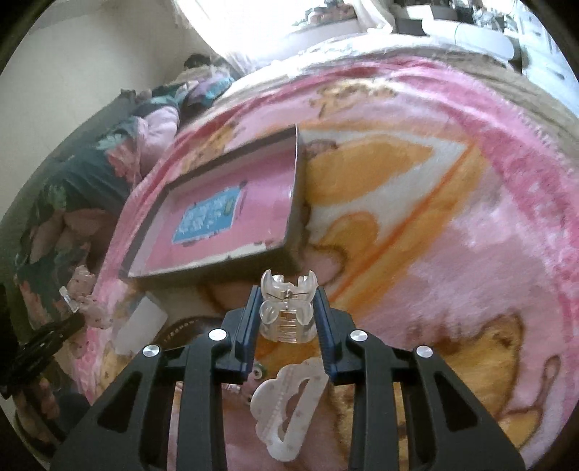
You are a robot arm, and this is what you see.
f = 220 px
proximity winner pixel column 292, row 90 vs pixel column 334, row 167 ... Pixel column 334, row 167
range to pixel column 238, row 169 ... 36.7 cm
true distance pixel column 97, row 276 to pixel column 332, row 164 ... 66.2 cm
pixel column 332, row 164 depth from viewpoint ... 27.1 cm
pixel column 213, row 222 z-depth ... 29.8 cm
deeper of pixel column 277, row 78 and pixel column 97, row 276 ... Pixel column 277, row 78
